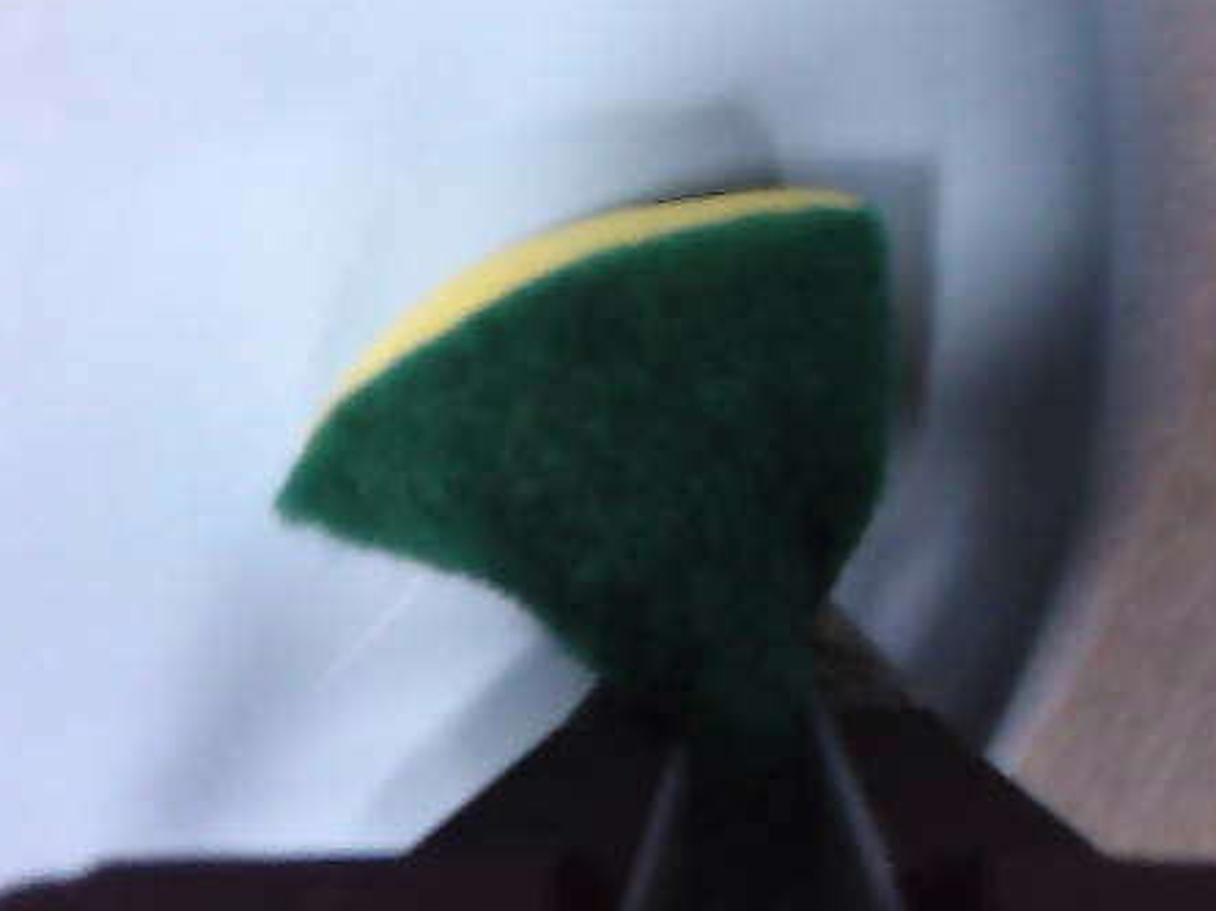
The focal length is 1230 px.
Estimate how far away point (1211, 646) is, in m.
0.240
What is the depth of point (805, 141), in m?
0.145
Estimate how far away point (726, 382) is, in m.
0.116
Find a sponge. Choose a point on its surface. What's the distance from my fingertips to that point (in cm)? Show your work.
Where the fingertips would meet: at (745, 619), depth ~ 13.4 cm
Sponge: at (624, 426), depth ~ 11.3 cm
Ahead = object depth - fingertip depth = 11.3 - 13.4 = -2.1 cm
Right of the fingertips ~ -1.1 cm
Down from the fingertips ~ -2.2 cm
Distance = sqrt(ahead**2 + right**2 + down**2) = sqrt((-2.1)**2 + (-1.1)**2 + (-2.2)**2) = 3.2 cm
